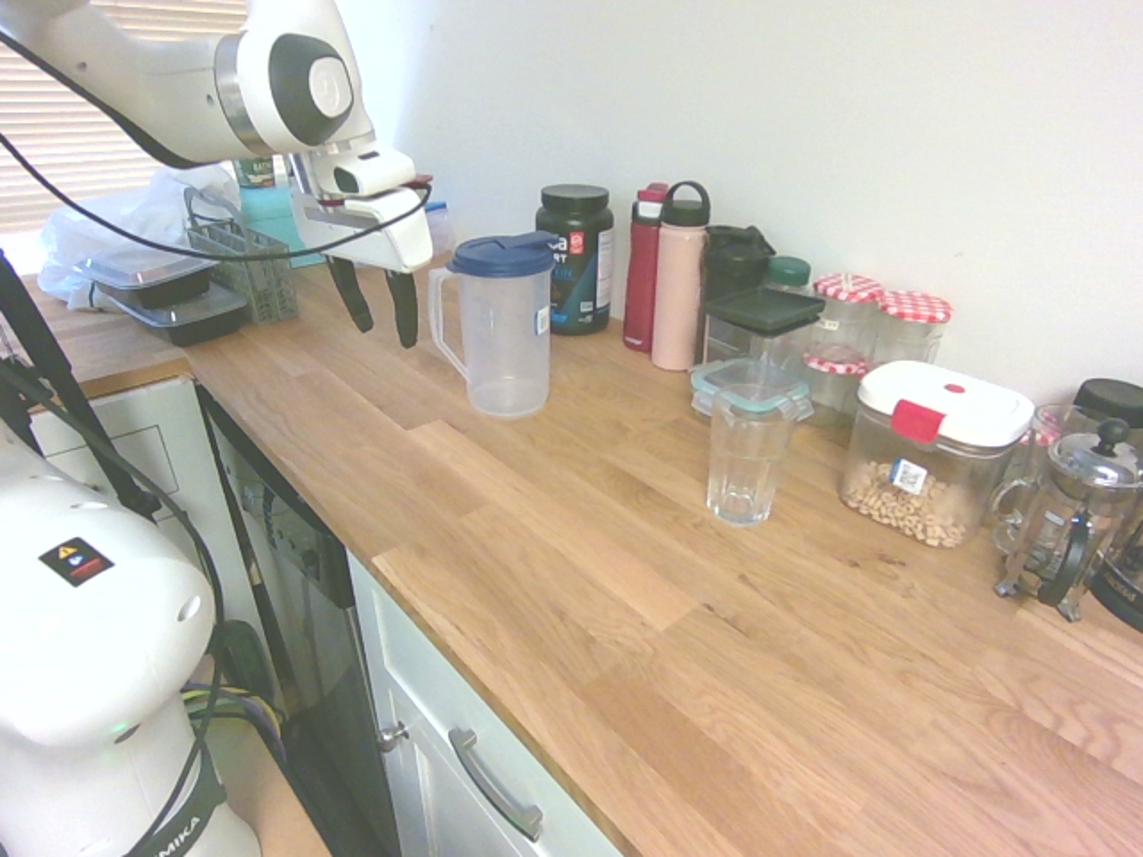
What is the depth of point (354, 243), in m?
0.722
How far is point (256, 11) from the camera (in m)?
0.572
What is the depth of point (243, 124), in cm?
55.9
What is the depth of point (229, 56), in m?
0.541
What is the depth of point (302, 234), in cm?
78.5
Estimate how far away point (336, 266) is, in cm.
78.5
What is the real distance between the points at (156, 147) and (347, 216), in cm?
17.5
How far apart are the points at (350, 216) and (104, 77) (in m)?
0.232
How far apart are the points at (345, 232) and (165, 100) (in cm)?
19.9
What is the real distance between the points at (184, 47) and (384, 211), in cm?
19.2
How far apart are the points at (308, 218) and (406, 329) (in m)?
0.161
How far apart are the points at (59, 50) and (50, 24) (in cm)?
5.4
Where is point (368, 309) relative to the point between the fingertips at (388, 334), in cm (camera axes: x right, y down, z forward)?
-2.8, -3.2, 1.7
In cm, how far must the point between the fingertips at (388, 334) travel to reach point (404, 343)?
4.7
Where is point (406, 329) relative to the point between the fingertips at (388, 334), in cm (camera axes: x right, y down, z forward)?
3.1, 0.0, -4.6
